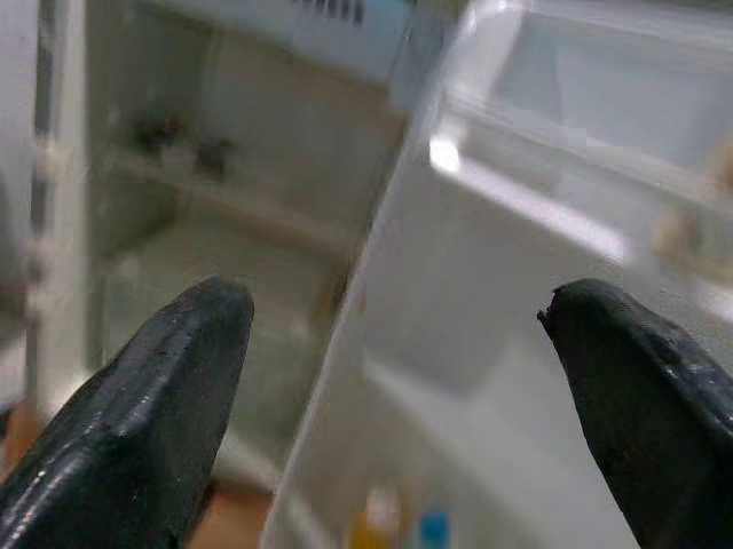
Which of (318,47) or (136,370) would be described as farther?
(318,47)

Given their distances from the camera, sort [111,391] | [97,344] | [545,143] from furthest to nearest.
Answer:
[97,344] > [545,143] > [111,391]

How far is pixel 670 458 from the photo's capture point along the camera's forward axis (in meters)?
0.07

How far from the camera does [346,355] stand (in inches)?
16.77

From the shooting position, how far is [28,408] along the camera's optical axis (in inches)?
26.36

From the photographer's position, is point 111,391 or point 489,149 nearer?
point 111,391

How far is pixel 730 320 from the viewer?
249mm

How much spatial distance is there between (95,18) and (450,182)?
1.457ft

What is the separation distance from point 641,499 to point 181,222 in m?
0.86

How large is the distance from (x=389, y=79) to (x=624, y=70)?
0.29 meters

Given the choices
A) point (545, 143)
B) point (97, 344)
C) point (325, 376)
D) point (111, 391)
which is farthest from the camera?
point (97, 344)

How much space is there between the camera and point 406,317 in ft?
1.35

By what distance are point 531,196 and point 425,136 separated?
8.7 centimetres

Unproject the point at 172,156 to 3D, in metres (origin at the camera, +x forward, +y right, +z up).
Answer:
(0.601, -0.250, 0.148)

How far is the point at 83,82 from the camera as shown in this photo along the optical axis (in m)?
0.51

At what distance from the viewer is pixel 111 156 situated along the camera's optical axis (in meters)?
0.60

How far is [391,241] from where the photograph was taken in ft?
1.25

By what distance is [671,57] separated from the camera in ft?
0.94

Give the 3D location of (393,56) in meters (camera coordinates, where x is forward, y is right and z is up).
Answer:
(0.519, 0.032, 0.240)

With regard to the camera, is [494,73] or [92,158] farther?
[92,158]

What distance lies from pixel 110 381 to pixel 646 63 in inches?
13.71

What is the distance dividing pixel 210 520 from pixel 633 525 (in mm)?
724

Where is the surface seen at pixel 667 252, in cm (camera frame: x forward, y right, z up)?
(26.3, 17.2, 1.0)
